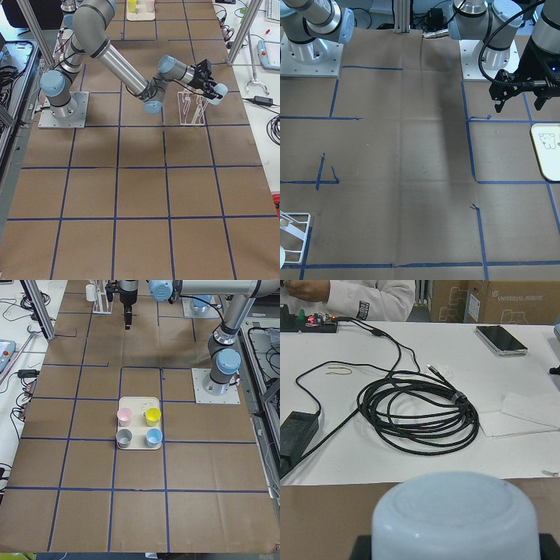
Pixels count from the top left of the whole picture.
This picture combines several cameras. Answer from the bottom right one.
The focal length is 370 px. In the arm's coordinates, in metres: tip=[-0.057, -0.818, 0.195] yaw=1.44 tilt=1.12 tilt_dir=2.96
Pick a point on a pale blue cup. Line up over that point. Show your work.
Pale blue cup: at (456, 534)
Where the gripper would land: (453, 552)
Offset right in the picture ≈ -0.005 m
Offset up in the picture ≈ -0.026 m, ignoring height (the point only appears above the landing spot because of the viewpoint)
Picture right, in the arm's axes = (cos(yaw), sin(yaw)) = (cos(1.44), sin(1.44)) = (0.130, 0.991)
Picture up, in the arm's axes = (-sin(yaw), cos(yaw)) = (-0.991, 0.130)
Move = offset right × picture right + offset up × picture up = -0.005 × (0.130, 0.991) + (-0.026) × (-0.991, 0.130) = (0.025, -0.008) m
Goal = tip + move = (-0.057, -0.818) + (0.025, -0.008) = (-0.032, -0.826) m
Distance to move = √(0.025² + (-0.008)²) = 0.026 m
Lined up before the move (within 0.02 m)? 0.026 ≥ 0.02, so no
